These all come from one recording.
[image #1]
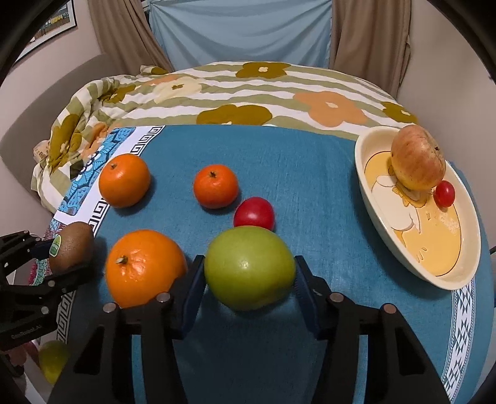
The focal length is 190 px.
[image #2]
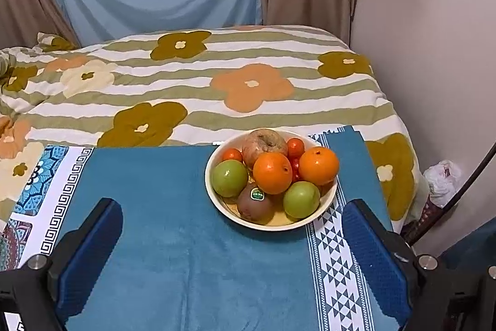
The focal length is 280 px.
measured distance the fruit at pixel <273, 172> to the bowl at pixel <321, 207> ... 0.09 m
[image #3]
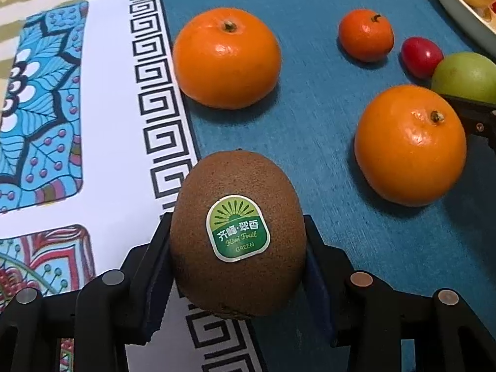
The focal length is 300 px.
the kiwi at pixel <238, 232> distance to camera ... 0.09 m
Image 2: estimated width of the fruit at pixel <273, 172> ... 0.05 m
